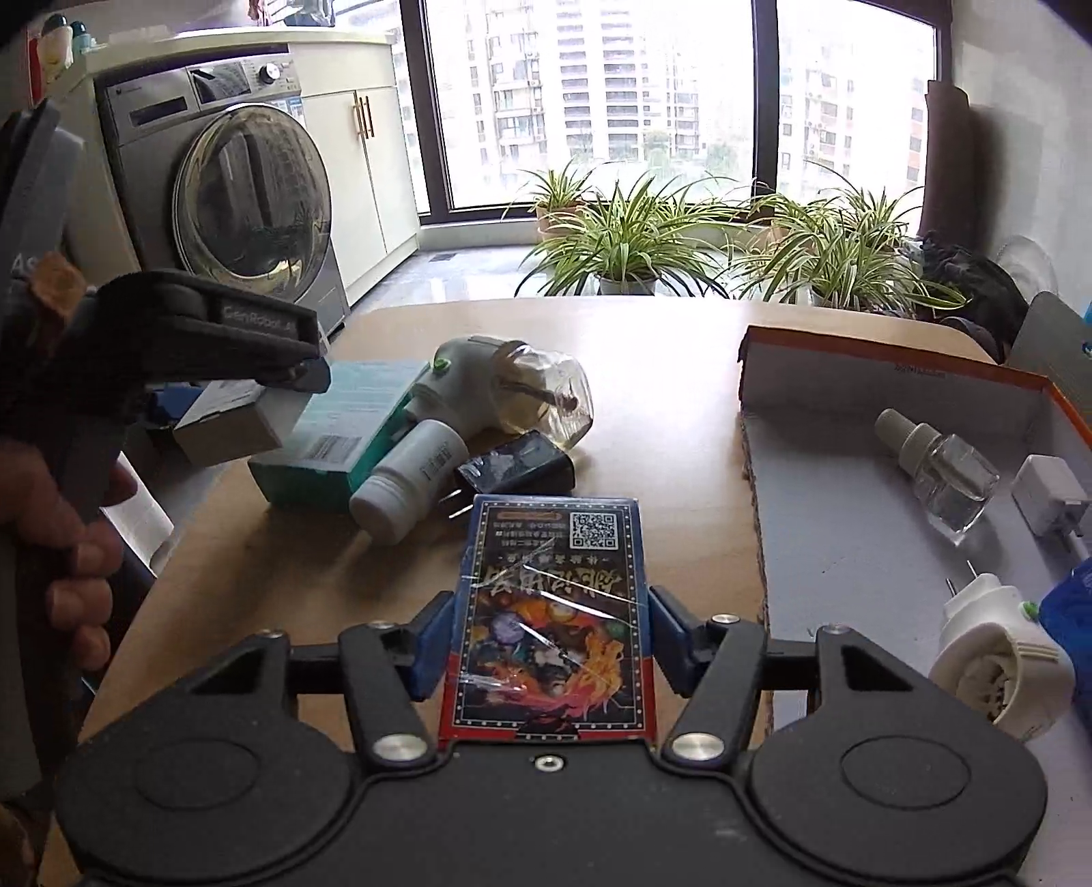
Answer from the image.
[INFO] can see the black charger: True
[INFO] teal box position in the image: (x=342, y=424)
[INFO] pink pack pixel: Not in view
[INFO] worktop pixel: (x=656, y=410)
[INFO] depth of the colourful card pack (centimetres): 12
